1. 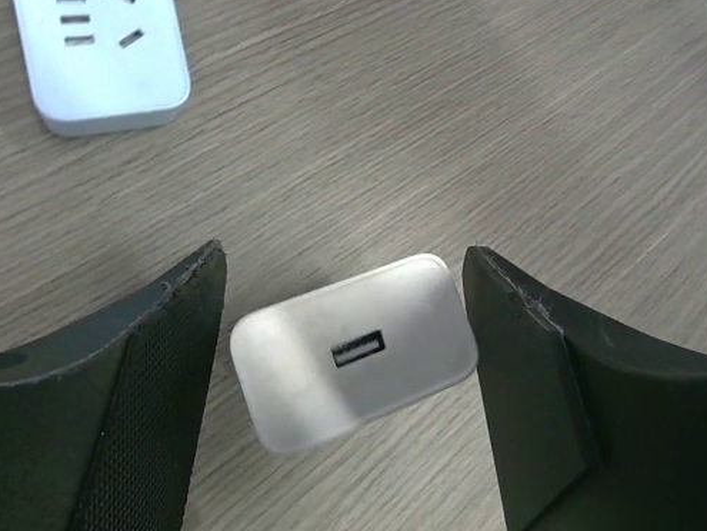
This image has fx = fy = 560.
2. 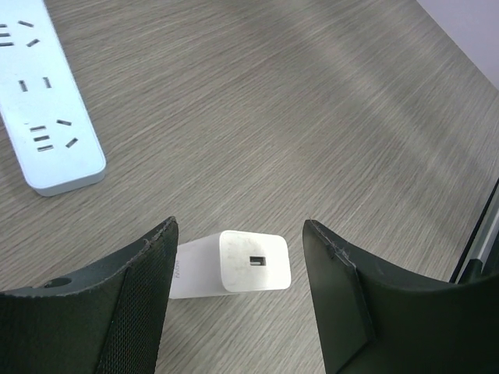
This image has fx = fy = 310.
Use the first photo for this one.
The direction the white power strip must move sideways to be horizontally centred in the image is right.
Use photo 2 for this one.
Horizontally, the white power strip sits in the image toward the left.
